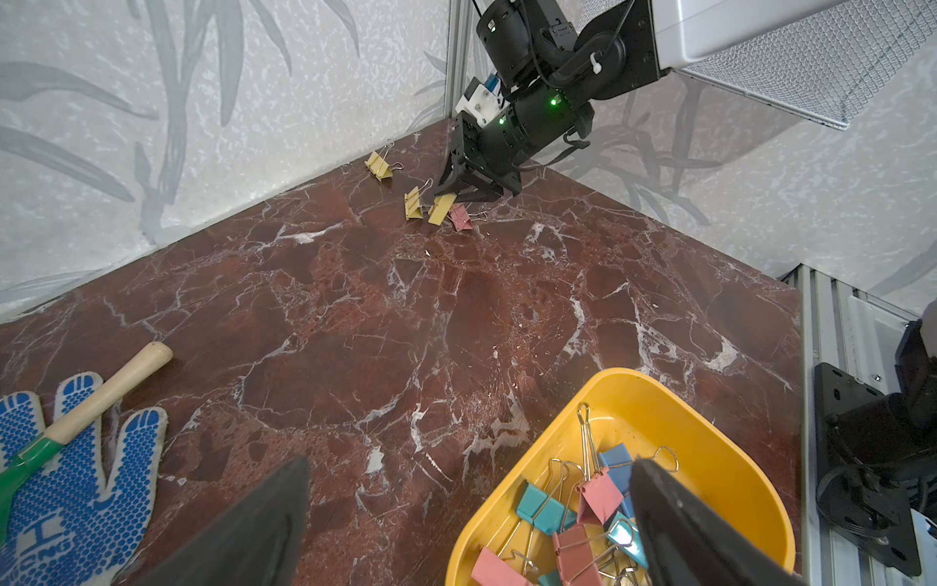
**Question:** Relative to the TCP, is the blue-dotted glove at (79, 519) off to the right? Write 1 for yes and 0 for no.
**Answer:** 0

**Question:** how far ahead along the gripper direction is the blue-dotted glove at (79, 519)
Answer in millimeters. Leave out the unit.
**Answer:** 77

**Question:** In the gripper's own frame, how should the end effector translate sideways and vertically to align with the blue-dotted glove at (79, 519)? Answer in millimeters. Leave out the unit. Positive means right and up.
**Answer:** -275, -154

